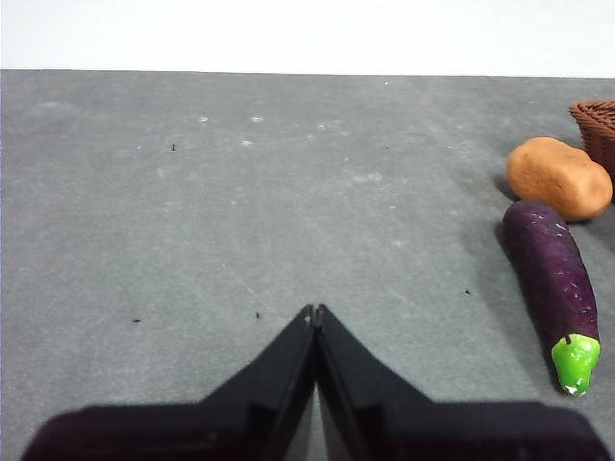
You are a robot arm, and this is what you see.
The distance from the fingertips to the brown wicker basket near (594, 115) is 446 millimeters.
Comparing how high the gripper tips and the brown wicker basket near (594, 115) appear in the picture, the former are lower.
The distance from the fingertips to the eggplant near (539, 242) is 229 millimeters.
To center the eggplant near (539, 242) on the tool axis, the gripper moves 154 millimeters right and 41 millimeters down.
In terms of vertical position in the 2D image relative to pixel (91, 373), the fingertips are further up.
